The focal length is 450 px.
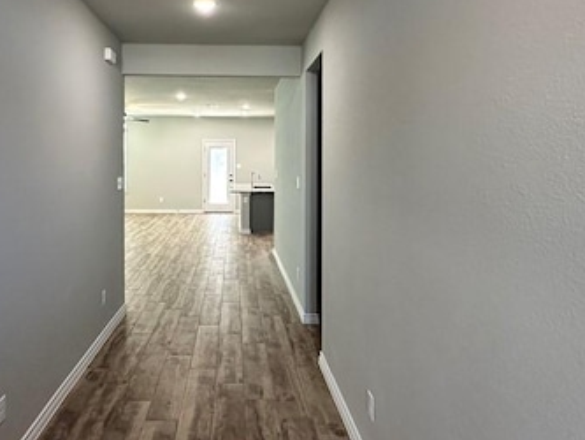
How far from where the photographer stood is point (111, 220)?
3651mm

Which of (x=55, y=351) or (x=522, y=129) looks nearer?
(x=522, y=129)

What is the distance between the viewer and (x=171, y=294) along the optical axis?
16.0 ft

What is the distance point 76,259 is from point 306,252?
2059 mm

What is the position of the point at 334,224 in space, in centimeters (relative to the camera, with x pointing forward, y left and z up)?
(283, -24, -1)

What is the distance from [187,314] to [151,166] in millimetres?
7730

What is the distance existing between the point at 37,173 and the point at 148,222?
7996 mm

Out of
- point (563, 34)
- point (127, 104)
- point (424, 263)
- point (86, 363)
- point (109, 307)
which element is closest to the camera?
point (563, 34)

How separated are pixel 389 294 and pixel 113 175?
8.89 feet

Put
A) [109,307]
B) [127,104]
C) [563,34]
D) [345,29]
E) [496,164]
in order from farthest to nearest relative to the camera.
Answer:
[127,104] > [109,307] > [345,29] > [496,164] > [563,34]

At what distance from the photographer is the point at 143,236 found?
823cm

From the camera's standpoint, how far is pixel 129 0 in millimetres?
2689

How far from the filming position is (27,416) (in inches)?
87.6

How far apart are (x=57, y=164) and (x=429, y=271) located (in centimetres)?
209

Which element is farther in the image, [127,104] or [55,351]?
[127,104]

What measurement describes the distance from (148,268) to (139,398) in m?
3.38

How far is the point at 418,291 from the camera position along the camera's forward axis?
1.57 metres

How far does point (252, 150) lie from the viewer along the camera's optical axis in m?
11.5

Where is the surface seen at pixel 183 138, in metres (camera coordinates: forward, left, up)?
(11.24, 2.86, 2.15)

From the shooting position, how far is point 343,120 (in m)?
2.53

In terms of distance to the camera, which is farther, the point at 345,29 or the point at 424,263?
the point at 345,29

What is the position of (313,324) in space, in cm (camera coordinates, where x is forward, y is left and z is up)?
(416, -16, -89)

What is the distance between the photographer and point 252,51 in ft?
13.1
